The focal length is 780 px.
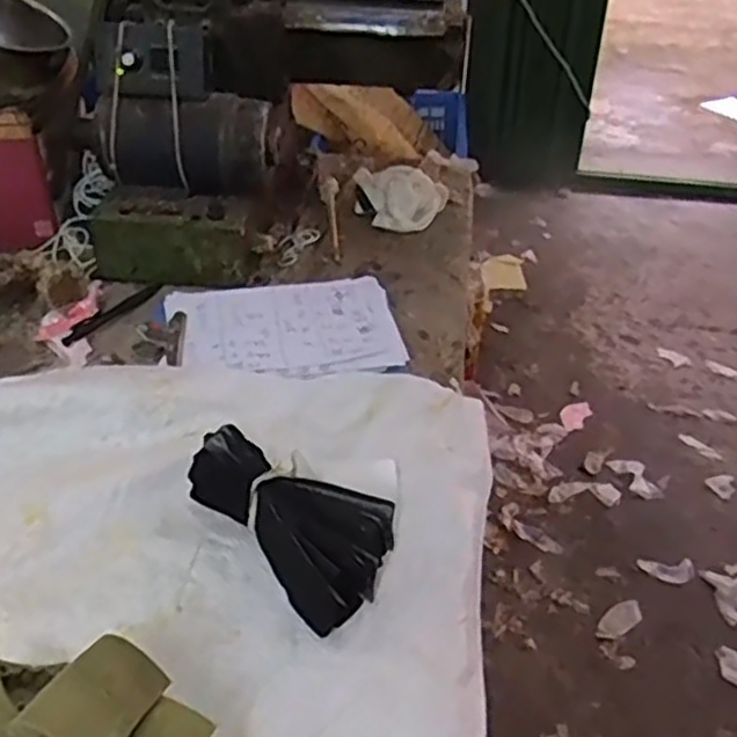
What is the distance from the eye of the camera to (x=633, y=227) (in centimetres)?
229.7

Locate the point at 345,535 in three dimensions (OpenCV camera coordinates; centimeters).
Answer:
(-1.4, 10.1, 47.2)

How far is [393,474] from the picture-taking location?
548mm

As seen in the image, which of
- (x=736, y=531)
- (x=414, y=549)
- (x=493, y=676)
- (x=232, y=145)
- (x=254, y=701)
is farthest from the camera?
(x=736, y=531)

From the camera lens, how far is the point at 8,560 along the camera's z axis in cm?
49.8

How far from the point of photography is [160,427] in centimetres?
60.0

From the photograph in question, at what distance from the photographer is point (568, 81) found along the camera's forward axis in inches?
85.95

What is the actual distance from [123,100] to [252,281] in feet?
0.660

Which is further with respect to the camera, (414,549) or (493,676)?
(493,676)

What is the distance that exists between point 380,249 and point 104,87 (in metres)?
0.310

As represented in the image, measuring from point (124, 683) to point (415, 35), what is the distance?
0.632m

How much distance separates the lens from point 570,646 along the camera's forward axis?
4.082 ft

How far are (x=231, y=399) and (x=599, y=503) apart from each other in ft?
3.440

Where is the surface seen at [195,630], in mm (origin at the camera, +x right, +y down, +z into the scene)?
(-105, 160, 477)

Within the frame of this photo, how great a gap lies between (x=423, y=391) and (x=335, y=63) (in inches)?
15.77

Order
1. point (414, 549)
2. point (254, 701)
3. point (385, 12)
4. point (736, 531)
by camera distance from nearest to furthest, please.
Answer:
1. point (254, 701)
2. point (414, 549)
3. point (385, 12)
4. point (736, 531)

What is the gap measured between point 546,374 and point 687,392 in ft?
1.026

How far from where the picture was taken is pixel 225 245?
74.8cm

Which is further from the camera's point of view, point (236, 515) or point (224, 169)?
point (224, 169)

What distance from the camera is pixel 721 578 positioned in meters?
1.347

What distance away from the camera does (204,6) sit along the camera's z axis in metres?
0.763

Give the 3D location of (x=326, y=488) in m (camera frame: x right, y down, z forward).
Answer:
(-0.028, 0.079, 0.515)

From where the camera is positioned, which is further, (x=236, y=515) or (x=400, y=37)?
(x=400, y=37)
